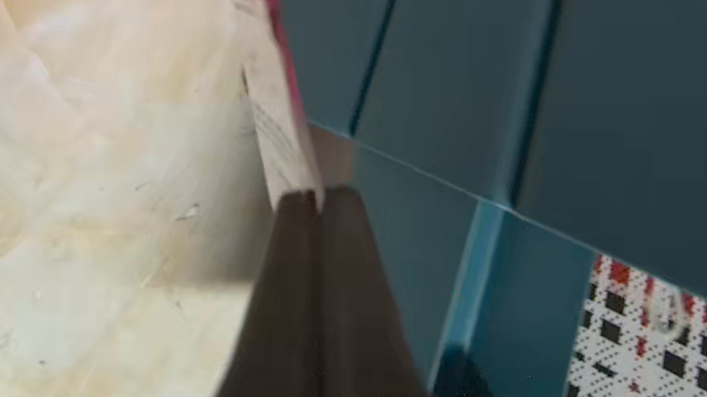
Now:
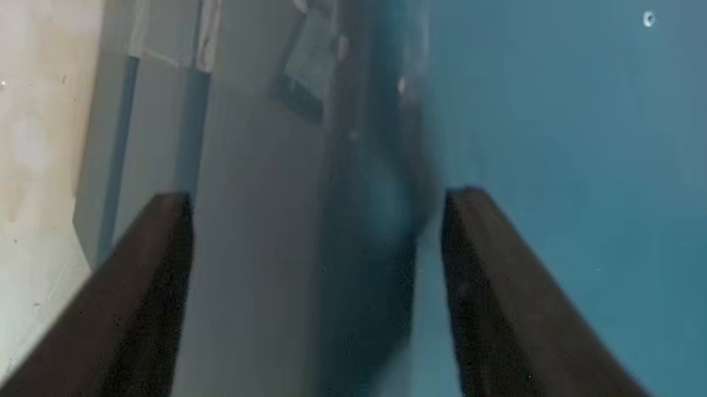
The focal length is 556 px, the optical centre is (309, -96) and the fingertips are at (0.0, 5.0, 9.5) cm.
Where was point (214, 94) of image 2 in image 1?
[572, 7]
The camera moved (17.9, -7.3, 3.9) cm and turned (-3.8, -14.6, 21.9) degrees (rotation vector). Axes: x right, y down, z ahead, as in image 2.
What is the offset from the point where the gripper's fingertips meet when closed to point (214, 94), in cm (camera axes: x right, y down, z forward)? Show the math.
Match in image 1: (572, 7)
Lens distortion: small
Without the rotation = (572, 7) rotated by (3.8, 14.6, -21.9) degrees = (786, -169)
Disparity in x = 786 − 214 = 572 px
Pixels from centre = 786 − 309 = 477 px
Depth = (focal length × move right − pixels from centre × move ahead) / disparity = (556 × 17.9 − 477 × 3.9) / 572 = (9952.4 − 1860.3) / 572 = 8092.1 / 572 = 14.1 cm
Right of the camera ≈ -2.4 cm
Down from the camera ≈ 4.5 cm
From the fingertips = (right, down, depth) − fingertips = (-2.4, 4.5, 14.1) − (0.0, 5.0, 9.5) = (-2.4, -0.5, 4.6) cm
Between the fingers? no
